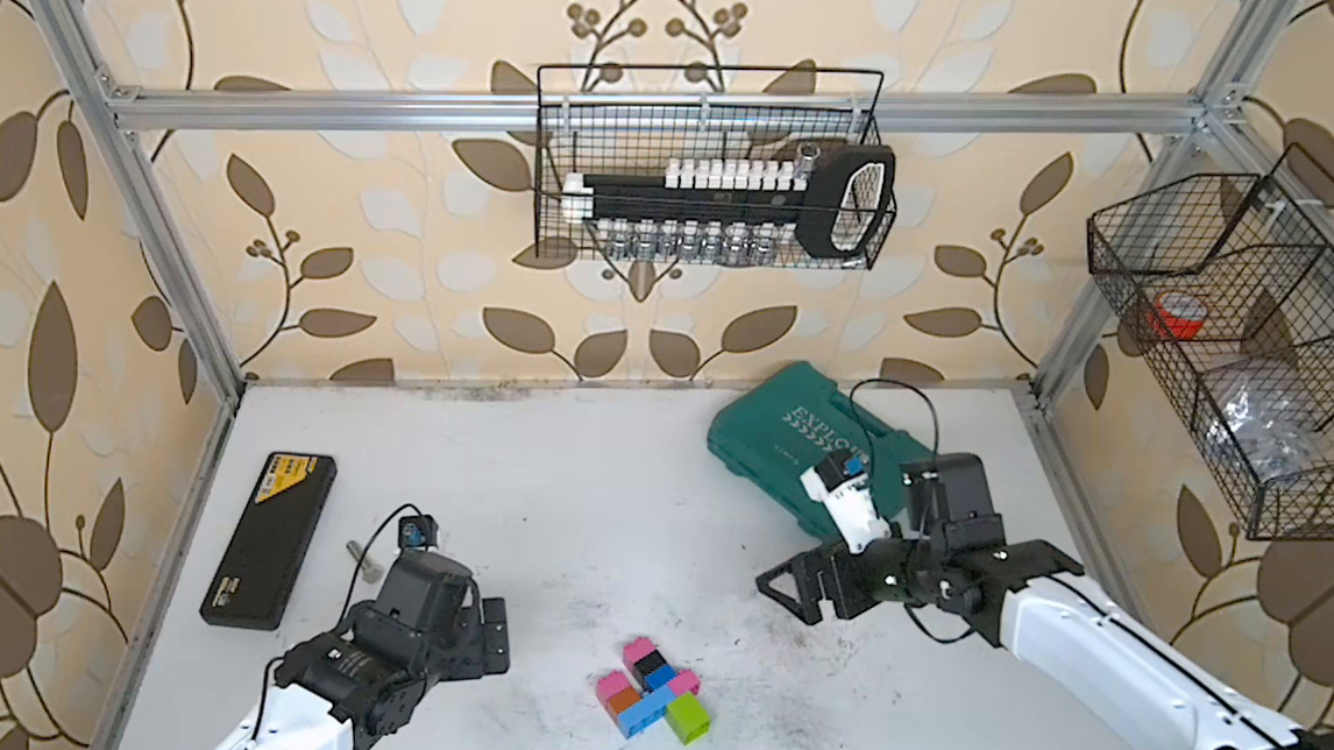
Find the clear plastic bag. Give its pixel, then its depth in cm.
(1257, 408), 73.1 cm
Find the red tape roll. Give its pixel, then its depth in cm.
(1179, 312), 81.6 cm
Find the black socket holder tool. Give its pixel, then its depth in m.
(836, 202), 0.849 m
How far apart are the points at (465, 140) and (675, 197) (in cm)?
28.9
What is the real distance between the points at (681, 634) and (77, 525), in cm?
67.3
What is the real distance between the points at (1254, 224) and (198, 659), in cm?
119.5
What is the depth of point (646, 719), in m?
0.90
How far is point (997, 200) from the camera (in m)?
1.04
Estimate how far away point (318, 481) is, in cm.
109.7
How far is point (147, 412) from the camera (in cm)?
105.9
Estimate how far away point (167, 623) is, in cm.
100.6
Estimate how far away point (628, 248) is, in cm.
89.6
